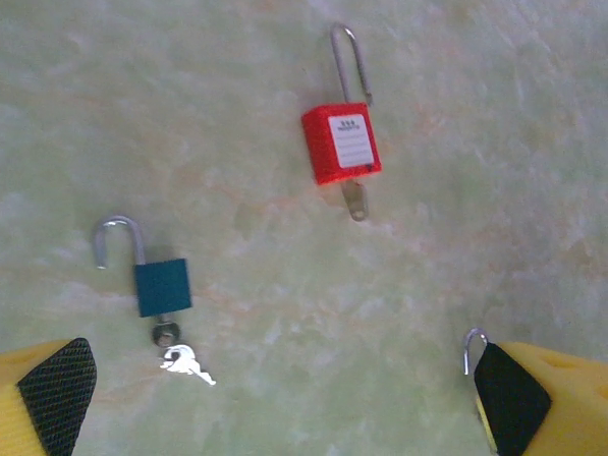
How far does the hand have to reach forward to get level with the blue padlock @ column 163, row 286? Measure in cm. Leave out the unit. 7.7
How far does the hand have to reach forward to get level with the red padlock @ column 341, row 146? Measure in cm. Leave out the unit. 15.7
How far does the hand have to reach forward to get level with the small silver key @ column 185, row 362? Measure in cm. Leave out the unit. 6.6
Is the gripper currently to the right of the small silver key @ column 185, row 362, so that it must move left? yes
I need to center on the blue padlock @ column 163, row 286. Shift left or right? left
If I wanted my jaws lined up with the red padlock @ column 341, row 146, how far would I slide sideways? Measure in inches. 1.2 to the right
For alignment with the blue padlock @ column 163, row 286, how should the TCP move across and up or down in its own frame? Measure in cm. 5.9 to the left and 5.0 down
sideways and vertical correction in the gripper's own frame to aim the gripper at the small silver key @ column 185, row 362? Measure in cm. 5.0 to the left and 8.9 down
